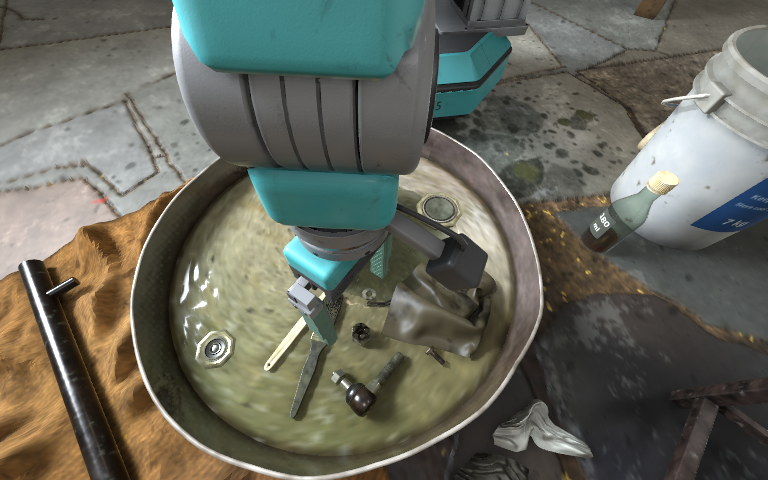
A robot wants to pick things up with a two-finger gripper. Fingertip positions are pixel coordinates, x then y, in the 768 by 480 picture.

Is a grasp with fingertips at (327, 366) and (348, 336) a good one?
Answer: No

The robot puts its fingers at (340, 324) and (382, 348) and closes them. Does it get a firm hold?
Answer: Yes

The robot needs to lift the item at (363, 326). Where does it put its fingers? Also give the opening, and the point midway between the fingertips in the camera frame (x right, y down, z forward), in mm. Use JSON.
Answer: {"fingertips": [[345, 340], [378, 333]], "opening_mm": 48, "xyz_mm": [-31, 139, 433]}

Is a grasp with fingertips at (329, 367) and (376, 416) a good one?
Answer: Yes

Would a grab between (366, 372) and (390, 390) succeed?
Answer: Yes

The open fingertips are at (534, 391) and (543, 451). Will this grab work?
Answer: Yes

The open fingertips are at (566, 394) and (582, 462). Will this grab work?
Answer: No

